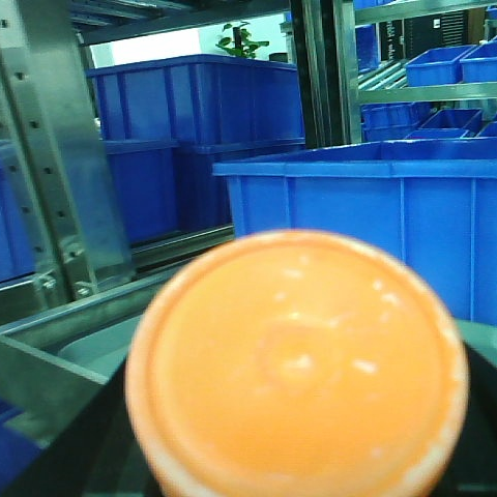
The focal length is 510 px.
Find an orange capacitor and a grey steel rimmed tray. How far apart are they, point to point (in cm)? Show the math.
Orange capacitor: pixel (297, 362), depth ≈ 8.3 cm
Grey steel rimmed tray: pixel (52, 358), depth ≈ 46.4 cm
Gap in the image plane ≈ 23.3 cm
Depth gap = 46.4 − 8.3 = 38.1 cm
Total distance = √(gap in the image plane² + depth gap²) = √(23.3² + 38.1²) = 44.7 cm
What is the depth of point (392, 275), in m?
0.094
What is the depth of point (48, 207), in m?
0.643
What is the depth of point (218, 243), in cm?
90.3
